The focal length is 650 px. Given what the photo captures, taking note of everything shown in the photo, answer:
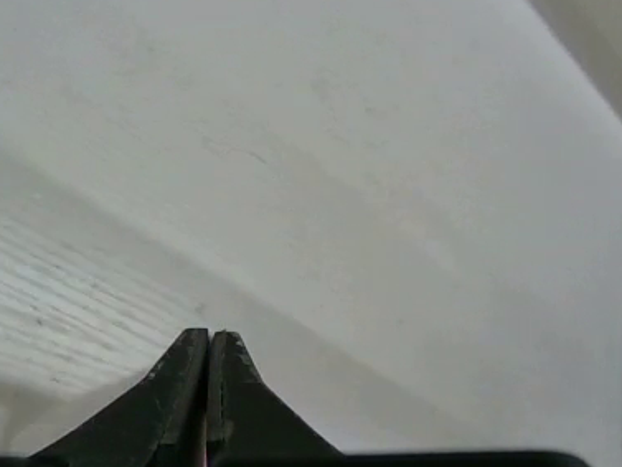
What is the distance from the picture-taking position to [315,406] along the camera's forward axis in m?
0.346

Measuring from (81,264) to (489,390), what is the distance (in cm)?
31.4

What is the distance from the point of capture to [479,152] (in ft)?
1.608

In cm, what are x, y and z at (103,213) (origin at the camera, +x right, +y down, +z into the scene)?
(-9.0, -0.9, 27.3)

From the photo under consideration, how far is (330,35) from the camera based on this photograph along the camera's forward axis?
15.41 inches

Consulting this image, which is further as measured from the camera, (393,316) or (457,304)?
(457,304)

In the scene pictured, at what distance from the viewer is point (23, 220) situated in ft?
0.812

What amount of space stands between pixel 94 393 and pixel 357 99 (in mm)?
236

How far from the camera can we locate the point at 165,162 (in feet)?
0.980

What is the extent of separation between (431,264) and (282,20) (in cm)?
18.1

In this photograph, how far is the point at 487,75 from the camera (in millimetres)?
510

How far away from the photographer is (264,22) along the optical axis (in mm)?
355

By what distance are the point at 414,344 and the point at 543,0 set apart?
346mm

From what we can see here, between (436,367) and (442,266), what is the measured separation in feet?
0.220

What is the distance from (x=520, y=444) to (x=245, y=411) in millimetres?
444

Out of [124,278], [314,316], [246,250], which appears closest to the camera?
[124,278]

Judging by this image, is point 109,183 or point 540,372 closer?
point 109,183

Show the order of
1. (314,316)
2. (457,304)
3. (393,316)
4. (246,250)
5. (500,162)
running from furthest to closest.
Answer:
(500,162)
(457,304)
(393,316)
(314,316)
(246,250)

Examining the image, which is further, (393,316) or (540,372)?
(540,372)

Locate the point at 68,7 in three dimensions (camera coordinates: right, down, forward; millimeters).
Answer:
(-105, -99, 274)

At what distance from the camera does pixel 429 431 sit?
412 mm

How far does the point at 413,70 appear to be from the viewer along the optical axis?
0.445 m

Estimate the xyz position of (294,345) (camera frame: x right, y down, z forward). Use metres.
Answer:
(-0.009, 0.060, 0.340)
